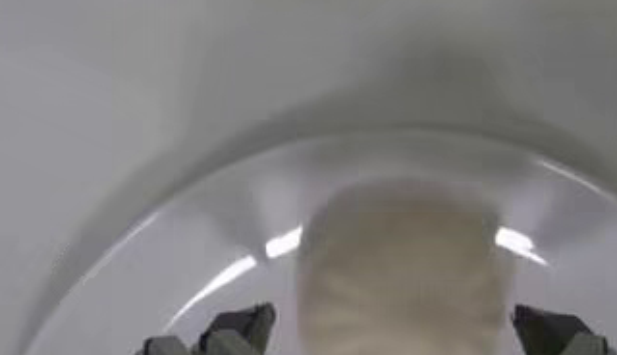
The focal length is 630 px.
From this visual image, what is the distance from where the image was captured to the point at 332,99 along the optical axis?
271 millimetres

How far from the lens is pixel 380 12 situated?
27.1 centimetres

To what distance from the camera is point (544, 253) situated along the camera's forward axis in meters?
0.247

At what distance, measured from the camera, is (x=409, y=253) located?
24.4 centimetres

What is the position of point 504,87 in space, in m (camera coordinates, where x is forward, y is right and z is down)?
(0.267, 0.085, -0.039)

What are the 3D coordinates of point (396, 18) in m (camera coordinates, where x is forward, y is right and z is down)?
(0.271, 0.038, -0.069)

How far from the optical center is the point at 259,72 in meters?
0.273

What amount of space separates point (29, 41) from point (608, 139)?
0.828 ft

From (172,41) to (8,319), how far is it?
0.439ft

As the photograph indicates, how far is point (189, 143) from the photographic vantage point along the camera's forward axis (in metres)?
0.273

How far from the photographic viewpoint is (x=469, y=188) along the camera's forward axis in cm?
24.5

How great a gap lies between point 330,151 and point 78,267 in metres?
0.118

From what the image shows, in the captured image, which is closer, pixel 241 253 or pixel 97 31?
pixel 241 253

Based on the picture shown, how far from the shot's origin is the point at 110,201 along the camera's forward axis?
0.273 meters

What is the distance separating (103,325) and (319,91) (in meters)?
0.127

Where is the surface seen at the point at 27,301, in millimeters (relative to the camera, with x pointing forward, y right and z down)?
(273, -115, 51)

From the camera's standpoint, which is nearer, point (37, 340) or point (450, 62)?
point (37, 340)

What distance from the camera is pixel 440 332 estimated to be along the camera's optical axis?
25.9 cm

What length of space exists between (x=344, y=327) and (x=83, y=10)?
0.173 meters

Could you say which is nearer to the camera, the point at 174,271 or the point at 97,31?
the point at 174,271
